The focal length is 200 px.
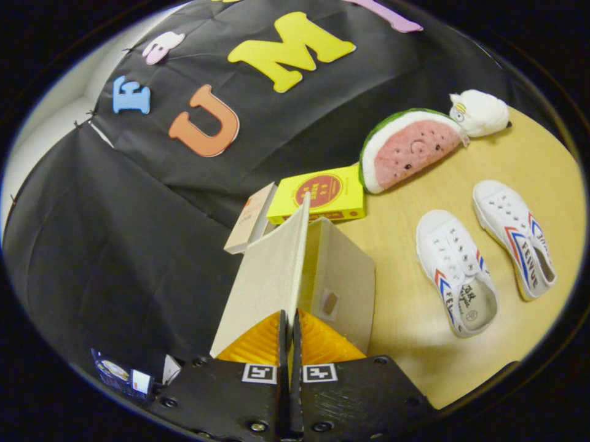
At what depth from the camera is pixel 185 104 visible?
0.617 metres

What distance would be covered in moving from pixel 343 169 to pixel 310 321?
49.3cm

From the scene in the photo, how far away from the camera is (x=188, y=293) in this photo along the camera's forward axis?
0.793m

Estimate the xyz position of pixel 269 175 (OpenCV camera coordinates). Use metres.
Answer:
(-0.109, -0.226, 0.829)

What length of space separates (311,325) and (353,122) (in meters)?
0.697

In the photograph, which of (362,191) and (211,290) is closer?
(362,191)

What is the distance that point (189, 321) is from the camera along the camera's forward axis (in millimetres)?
733

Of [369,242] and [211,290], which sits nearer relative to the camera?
[369,242]

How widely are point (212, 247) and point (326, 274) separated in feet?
2.931

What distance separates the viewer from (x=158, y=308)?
659 mm

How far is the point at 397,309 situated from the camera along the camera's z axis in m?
0.256

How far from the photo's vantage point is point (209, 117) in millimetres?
665

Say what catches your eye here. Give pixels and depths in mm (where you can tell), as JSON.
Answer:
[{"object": "lid", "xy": [271, 270]}, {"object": "storage box", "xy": [342, 279], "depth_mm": 230}, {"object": "watermelon plush", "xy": [409, 150], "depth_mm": 339}, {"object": "yellow box", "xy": [320, 193], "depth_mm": 506}, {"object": "white plush", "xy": [480, 113]}, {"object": "small book", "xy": [251, 218], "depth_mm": 632}]

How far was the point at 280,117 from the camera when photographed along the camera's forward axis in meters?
0.632

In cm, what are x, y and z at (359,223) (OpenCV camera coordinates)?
(15.0, 0.5, 44.4)

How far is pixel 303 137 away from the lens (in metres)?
0.674

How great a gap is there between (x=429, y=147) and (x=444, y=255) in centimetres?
27.7
